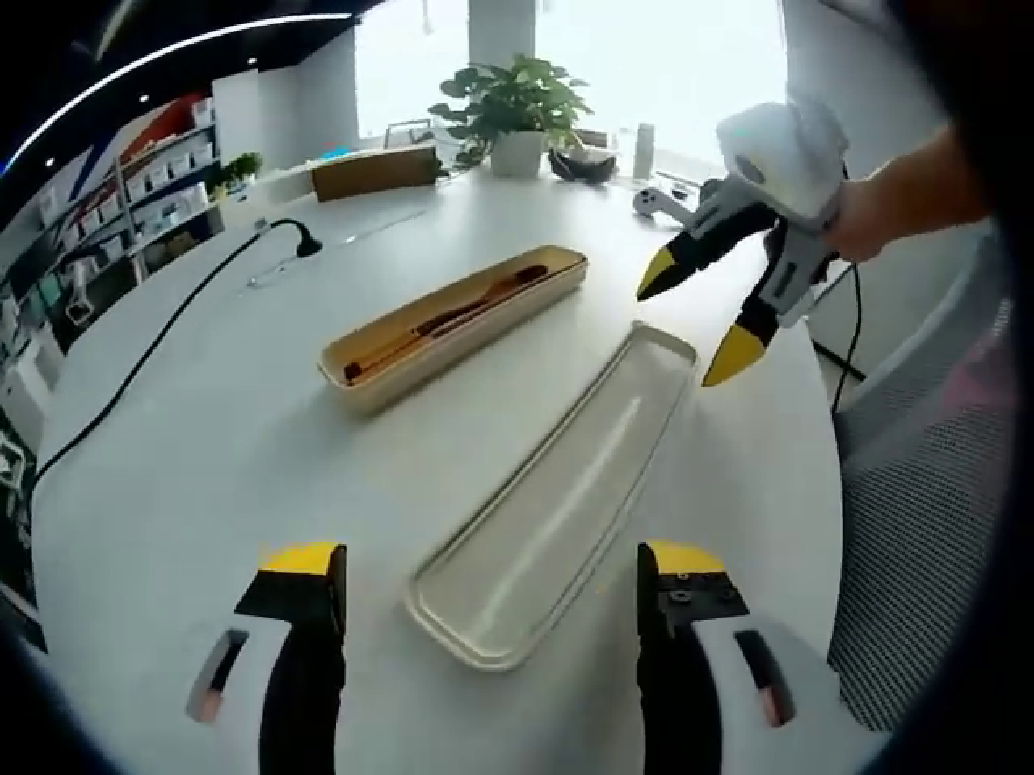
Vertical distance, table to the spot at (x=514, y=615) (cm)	0
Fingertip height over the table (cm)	2
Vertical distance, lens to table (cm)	14
